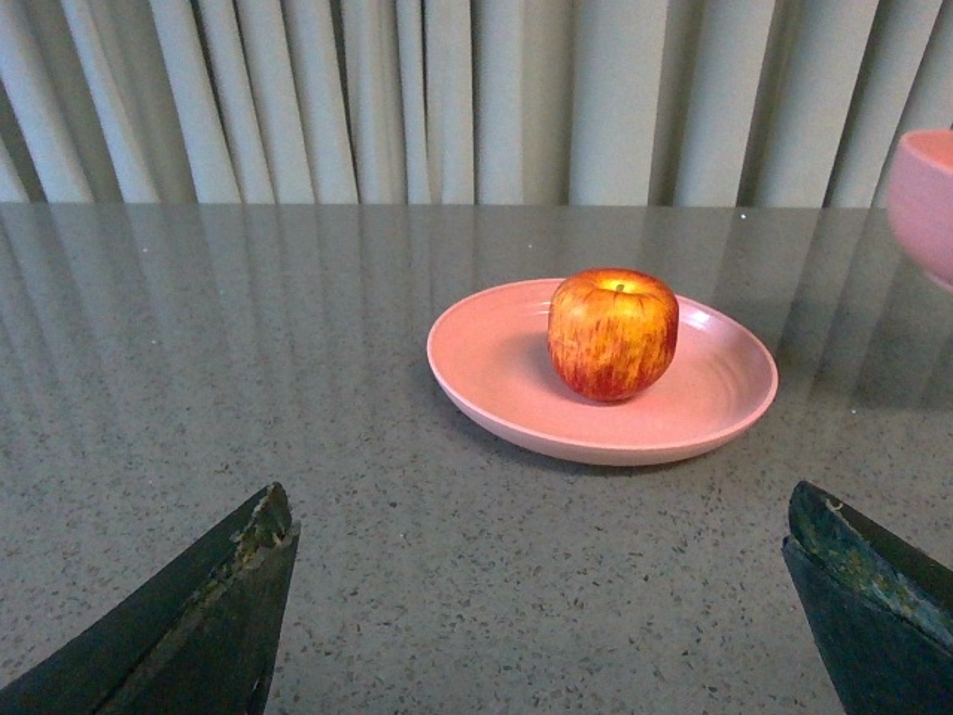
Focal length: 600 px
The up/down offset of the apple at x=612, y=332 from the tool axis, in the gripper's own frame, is 6.2 centimetres down.
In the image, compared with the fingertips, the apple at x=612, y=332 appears higher.
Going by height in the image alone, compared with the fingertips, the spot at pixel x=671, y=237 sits higher.
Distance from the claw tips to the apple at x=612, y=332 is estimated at 20.2 centimetres.
